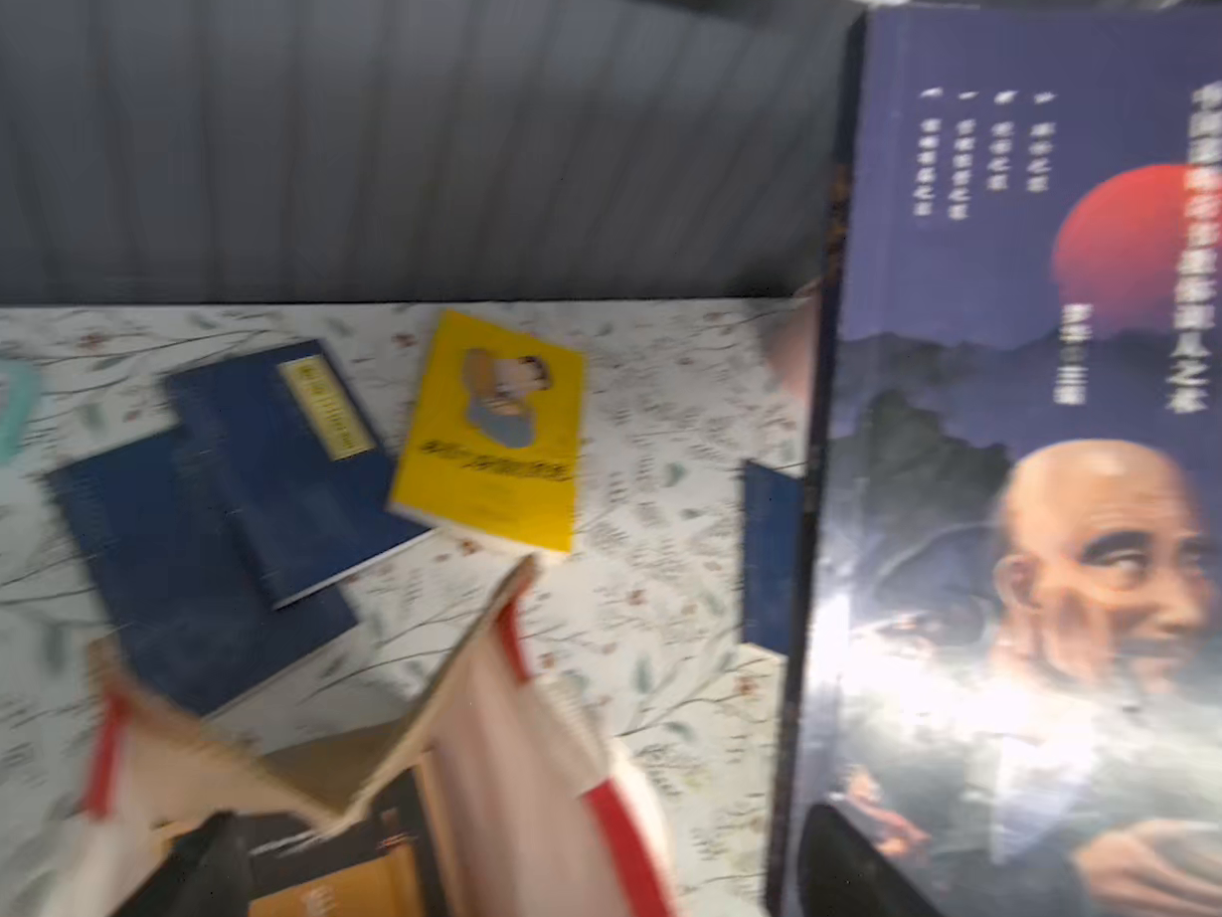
Suppose a robot labels objects in order along a horizontal pass, and the dark portrait book near x=295, y=459 gets an earlier label than the yellow book near x=488, y=459. Did it start at the left or right?
a. right
b. left
b.
If I stand where the camera is, which way do I move my hand to go from the dark portrait book near x=295, y=459 to the yellow book near x=488, y=459, right or left?
a. right
b. left
a.
